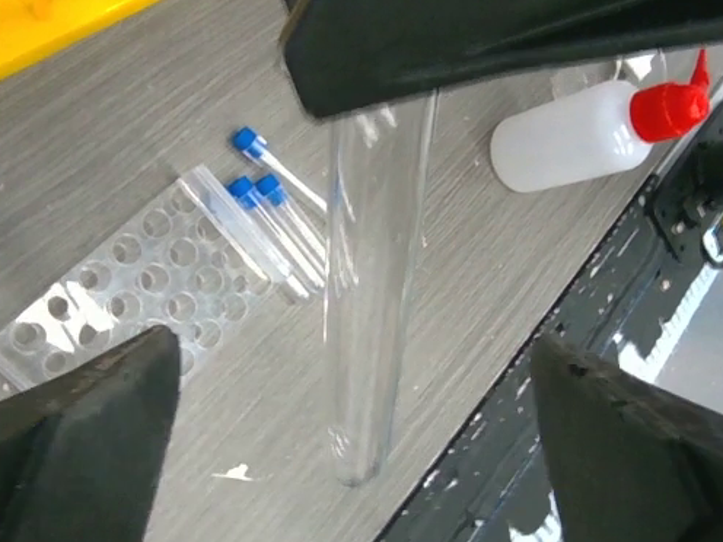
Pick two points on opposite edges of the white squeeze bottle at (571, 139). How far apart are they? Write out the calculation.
Real size: about 15.0 cm
Opposite edges: (493, 165), (708, 96)
Size in the image = sqrt((708 - 493)^2 + (165 - 96)^2) = 226 px
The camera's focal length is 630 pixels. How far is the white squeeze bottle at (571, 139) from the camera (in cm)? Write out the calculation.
Distance = focal length * real size / size in the image = 630 * 15.0 / 226 = 41.8 cm
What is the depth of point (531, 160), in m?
0.445
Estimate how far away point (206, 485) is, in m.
0.340
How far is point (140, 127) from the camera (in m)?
0.337
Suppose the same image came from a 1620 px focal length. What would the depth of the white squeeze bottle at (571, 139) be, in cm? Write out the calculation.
Distance = focal length * real size / size in the image = 1620 * 15.0 / 226 = 107.5 cm
